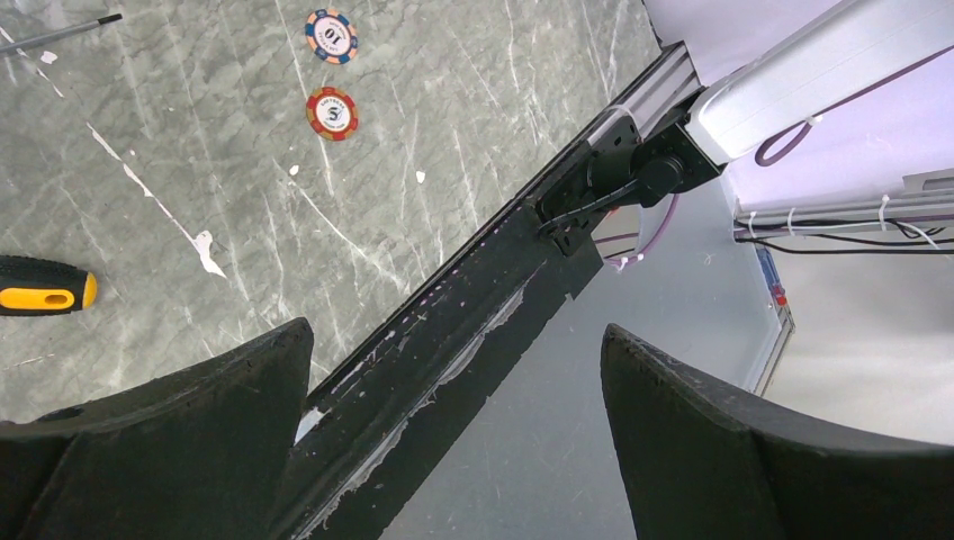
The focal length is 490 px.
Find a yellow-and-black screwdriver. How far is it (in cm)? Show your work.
Position in the image: (47, 287)
Opposite edges: (48, 261), (48, 314)
Apparent span = 314 - 261 = 53 px
Real span: about 2.8 cm
Depth = focal length * real span / apparent span = 490 * 2.8 / 53 = 25.9 cm
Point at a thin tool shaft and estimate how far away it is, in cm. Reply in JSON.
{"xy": [54, 36], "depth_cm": 26.9}
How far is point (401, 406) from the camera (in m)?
0.398
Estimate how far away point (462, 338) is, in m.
0.438
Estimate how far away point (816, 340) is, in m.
0.997
